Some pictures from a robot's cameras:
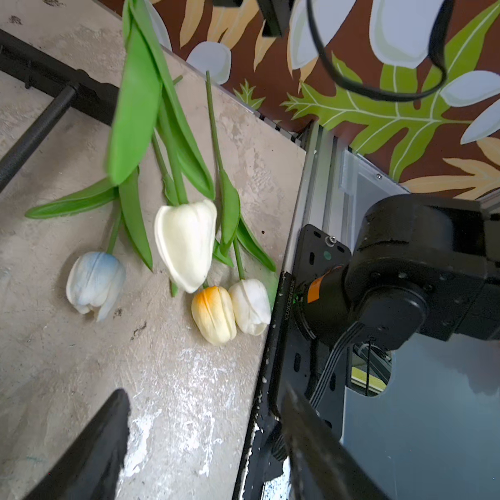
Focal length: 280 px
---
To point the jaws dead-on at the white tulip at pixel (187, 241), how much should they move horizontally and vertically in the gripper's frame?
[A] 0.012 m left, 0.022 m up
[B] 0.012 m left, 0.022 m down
[A] 0.012 m left, 0.022 m up
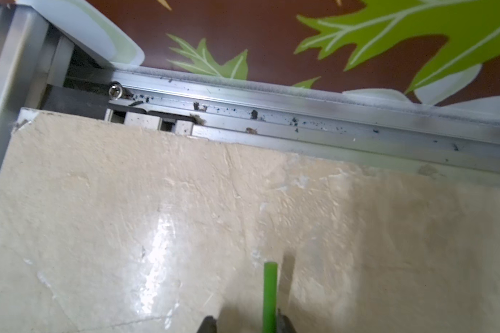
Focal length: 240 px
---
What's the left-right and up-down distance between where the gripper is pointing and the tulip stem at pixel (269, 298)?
0.008 m right, 0.010 m up
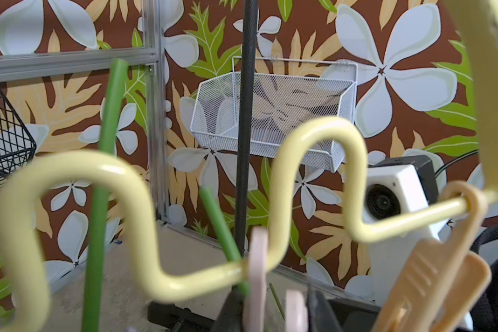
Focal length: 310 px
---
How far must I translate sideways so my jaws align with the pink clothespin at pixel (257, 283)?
0.006 m left
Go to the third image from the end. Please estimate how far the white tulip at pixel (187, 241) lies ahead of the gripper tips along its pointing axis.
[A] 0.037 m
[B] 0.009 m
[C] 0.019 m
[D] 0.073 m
[D] 0.073 m
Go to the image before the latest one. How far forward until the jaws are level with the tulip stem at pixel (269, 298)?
0.005 m
